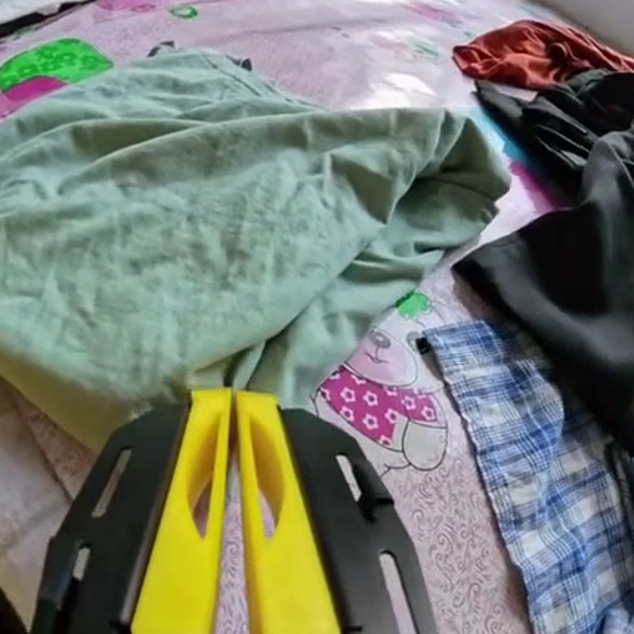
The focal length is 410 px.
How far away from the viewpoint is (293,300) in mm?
303

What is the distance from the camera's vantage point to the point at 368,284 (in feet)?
1.198

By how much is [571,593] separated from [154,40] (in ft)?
3.107

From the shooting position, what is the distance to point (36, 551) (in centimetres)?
20.2

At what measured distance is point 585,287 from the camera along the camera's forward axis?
1.391 feet

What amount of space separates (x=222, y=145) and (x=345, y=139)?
4.57 inches

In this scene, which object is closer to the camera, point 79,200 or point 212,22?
point 79,200

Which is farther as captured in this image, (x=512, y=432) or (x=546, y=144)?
(x=546, y=144)

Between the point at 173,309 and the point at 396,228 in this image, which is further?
the point at 396,228

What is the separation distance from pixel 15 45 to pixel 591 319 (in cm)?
108.7

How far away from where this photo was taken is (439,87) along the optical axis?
711mm

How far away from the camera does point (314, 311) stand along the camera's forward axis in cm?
32.8

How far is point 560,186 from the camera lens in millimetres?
594

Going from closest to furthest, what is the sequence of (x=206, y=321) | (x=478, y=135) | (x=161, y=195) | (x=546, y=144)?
1. (x=206, y=321)
2. (x=161, y=195)
3. (x=478, y=135)
4. (x=546, y=144)

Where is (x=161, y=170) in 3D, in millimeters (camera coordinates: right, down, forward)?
(-136, -139, 357)

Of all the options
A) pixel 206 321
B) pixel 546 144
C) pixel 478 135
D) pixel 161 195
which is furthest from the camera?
pixel 546 144

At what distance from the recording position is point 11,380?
24.7 cm

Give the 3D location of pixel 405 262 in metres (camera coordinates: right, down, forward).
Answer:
(0.082, -0.051, 0.388)

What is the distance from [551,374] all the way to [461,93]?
0.583 meters

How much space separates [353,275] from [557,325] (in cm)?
20.7

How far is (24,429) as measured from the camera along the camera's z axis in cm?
24.7

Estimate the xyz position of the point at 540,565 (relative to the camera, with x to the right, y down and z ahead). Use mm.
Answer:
(185, 179, 268)

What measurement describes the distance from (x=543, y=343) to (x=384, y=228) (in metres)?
0.185
